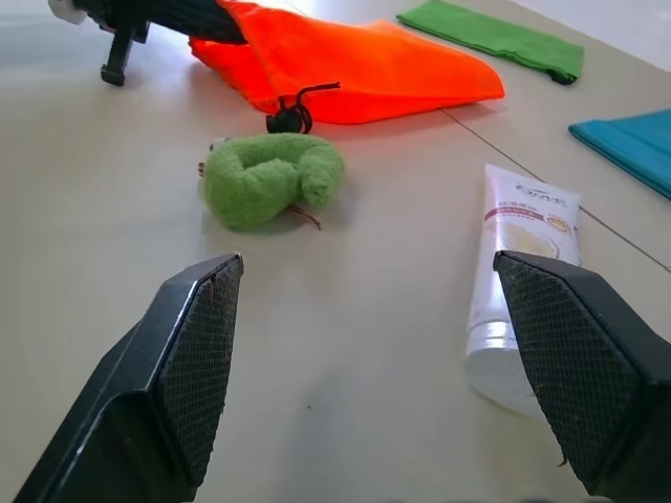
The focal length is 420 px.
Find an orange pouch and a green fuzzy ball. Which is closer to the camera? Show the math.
Orange pouch: at (392, 73), depth ≈ 29.9 cm
Green fuzzy ball: at (257, 175), depth ≈ 19.5 cm
Compare the depths: 19.5 < 29.9
Answer: green fuzzy ball
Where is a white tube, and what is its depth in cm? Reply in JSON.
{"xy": [529, 214], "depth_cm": 22.3}
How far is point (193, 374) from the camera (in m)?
0.068
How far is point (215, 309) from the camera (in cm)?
8.1
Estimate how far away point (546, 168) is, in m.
0.292
